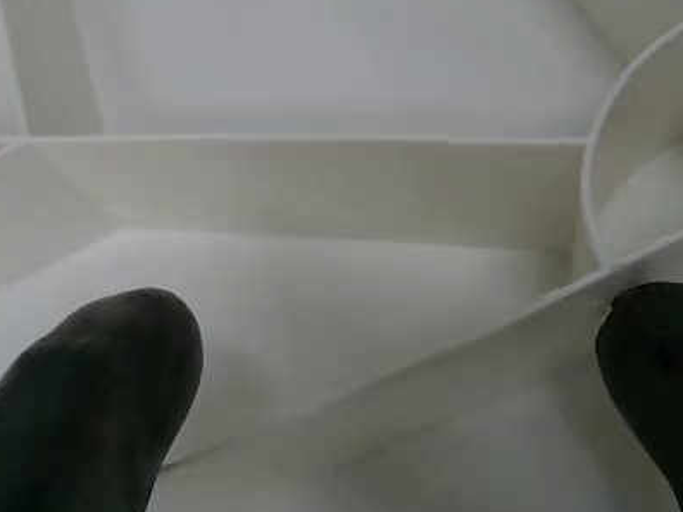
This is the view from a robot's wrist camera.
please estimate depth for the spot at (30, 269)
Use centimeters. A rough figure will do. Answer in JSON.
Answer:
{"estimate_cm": 15}
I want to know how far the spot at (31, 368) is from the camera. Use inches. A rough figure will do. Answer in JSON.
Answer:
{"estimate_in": 3}
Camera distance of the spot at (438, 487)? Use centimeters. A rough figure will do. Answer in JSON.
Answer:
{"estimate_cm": 11}
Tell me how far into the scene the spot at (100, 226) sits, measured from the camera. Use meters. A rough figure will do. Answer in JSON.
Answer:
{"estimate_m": 0.14}
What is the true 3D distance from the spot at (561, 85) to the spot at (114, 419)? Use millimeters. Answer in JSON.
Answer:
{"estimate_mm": 105}
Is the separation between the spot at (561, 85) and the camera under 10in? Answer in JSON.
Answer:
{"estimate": true}
